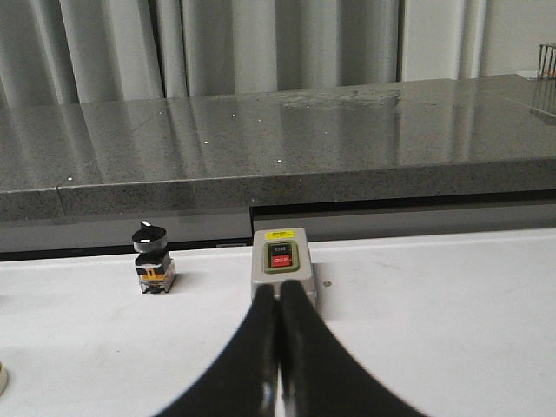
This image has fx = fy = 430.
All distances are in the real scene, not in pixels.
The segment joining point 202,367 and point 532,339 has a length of 275 mm.
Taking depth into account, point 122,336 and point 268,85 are 778 mm apart.
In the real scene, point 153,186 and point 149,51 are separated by 615 mm, point to point.
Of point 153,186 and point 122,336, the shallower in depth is point 122,336.
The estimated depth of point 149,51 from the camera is 1000 mm.
